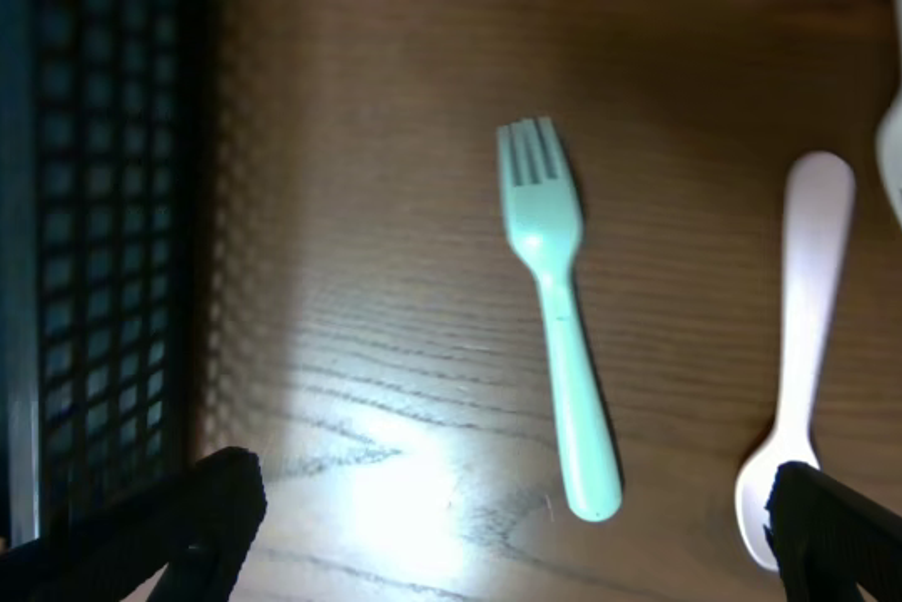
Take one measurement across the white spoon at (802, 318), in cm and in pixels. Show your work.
Physical size ≈ 16.6 cm
Edges: (761, 566), (831, 154)
Size in pixels = √((831 − 761)² + (566 − 154)²) = 418 px
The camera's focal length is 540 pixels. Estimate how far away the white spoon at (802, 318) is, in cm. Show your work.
Depth = focal length × physical size ÷ size in pixels = 540 × 16.6 ÷ 418 = 21.4 cm
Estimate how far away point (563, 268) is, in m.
0.201
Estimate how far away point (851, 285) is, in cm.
20.3
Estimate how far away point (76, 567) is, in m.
0.061
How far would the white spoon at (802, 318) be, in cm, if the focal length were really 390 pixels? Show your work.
Depth = focal length × physical size ÷ size in pixels = 390 × 16.6 ÷ 418 = 15.5 cm
